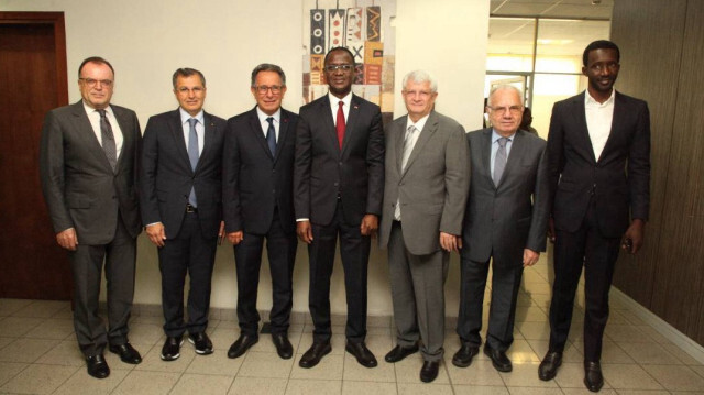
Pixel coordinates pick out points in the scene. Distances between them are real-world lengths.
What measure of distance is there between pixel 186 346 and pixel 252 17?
233 centimetres

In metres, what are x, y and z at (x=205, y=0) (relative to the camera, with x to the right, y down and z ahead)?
(-1.05, -1.40, 3.35)

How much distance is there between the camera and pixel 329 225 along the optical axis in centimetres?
285

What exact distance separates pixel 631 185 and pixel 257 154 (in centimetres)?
219

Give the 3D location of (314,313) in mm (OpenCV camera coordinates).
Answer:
(-245, 745, 3029)

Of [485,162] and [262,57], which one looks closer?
[485,162]

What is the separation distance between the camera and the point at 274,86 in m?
2.85

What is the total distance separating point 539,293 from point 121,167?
372cm

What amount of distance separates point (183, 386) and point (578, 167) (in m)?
2.57

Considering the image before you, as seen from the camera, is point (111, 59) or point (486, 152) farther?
point (111, 59)

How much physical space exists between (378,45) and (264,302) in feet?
6.83

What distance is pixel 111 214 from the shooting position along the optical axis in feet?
9.18

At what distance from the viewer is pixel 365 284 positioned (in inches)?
118

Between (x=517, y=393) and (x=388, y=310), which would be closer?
(x=517, y=393)

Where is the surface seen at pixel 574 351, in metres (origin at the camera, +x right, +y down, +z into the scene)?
(1.51, 1.04, 3.18)

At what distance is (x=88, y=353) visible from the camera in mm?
2838

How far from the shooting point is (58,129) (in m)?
2.68

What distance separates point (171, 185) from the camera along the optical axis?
2.87 meters

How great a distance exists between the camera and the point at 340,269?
3.54m

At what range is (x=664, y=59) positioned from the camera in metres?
3.64

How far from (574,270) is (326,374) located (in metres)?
1.61
